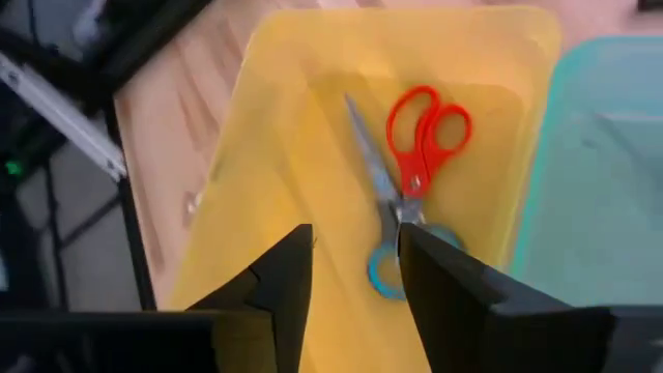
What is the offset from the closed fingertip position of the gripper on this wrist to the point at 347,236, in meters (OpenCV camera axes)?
(0.002, 0.020, 0.138)

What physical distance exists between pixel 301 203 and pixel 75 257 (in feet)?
1.048

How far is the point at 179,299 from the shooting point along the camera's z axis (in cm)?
23.0

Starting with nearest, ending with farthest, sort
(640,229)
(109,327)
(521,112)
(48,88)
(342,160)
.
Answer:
(109,327) < (640,229) < (521,112) < (342,160) < (48,88)

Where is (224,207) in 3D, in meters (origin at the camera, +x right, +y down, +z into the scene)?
(-0.079, 0.017, 0.251)

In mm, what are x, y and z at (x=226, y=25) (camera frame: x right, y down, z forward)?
(-109, -166, 351)

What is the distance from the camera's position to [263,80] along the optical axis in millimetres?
254

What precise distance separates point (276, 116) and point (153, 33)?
22.0 centimetres

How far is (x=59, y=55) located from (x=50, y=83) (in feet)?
0.106

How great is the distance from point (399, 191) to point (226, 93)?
0.203 metres

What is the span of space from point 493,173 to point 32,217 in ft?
1.872

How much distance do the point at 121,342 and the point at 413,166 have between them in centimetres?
21.0

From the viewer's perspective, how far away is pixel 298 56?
10.57 inches

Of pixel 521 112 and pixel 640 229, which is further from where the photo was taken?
pixel 521 112

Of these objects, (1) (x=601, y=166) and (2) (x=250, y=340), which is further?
(1) (x=601, y=166)

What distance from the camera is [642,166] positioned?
0.179 meters

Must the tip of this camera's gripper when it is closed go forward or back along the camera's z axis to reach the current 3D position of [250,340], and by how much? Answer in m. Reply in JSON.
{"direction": "back", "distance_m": 0.064}

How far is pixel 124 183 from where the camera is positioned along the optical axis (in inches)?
14.87

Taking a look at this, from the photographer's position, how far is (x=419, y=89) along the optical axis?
0.780ft

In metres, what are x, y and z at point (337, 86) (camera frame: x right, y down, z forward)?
(0.005, -0.079, 0.273)

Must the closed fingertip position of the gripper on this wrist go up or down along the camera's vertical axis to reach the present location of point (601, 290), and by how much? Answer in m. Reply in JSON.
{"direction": "down", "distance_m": 0.038}

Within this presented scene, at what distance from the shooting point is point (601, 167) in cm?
18.7

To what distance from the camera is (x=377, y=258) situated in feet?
0.760

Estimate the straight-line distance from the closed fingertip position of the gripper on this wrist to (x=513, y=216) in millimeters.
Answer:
136

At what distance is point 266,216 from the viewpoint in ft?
0.924

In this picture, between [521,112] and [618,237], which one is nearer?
[618,237]

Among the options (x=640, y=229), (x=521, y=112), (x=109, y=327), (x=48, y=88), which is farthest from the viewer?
(x=48, y=88)
